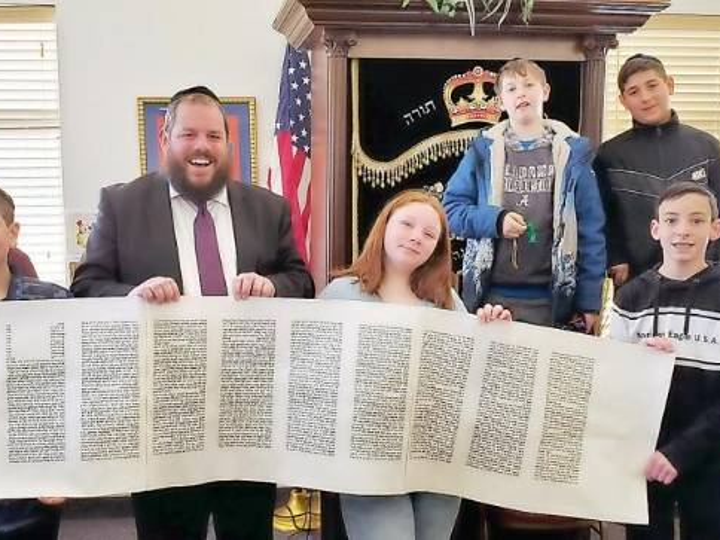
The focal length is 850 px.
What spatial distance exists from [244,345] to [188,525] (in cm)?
49

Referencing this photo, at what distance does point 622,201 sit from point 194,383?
1.53 m

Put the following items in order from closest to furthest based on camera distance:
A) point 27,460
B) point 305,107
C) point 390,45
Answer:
point 27,460, point 390,45, point 305,107

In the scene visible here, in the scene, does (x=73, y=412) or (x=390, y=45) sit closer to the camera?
(x=73, y=412)

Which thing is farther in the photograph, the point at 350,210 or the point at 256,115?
the point at 256,115

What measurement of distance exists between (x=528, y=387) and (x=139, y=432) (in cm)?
96

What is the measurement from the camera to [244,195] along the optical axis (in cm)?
223

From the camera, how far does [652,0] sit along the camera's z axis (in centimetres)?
284

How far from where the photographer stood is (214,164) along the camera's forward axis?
84.8 inches

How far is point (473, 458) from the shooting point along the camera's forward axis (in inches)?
83.9

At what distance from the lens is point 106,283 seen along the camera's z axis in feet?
6.88

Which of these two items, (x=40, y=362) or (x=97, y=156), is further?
(x=97, y=156)

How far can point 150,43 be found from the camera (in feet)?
12.8

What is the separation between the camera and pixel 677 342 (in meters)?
2.15

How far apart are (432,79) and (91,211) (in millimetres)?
1899

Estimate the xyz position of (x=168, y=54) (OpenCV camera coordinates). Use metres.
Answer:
(-0.89, -1.01, 3.92)

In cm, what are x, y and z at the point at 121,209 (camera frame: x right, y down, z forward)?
(-61, -16, 214)

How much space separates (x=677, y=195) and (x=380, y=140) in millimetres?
1029

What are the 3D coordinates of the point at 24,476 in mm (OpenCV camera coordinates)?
(-790, 487, 1962)

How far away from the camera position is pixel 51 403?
1.98 metres

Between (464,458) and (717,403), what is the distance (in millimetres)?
629

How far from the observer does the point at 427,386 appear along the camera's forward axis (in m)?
2.11

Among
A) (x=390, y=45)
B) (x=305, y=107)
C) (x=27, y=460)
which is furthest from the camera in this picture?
(x=305, y=107)
